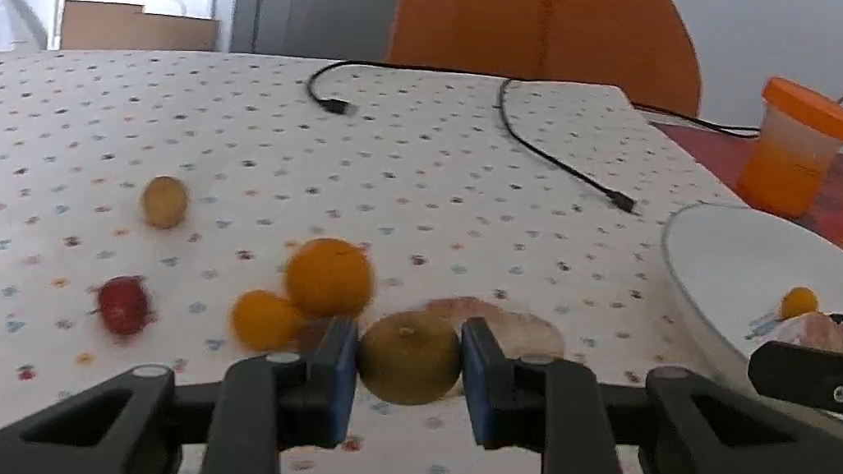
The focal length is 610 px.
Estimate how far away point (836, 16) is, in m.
0.821
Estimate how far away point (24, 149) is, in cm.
31.9
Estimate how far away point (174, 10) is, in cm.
152.2
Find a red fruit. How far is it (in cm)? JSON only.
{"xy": [124, 307], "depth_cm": 21.8}
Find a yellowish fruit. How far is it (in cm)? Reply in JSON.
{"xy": [407, 352], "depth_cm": 13.2}
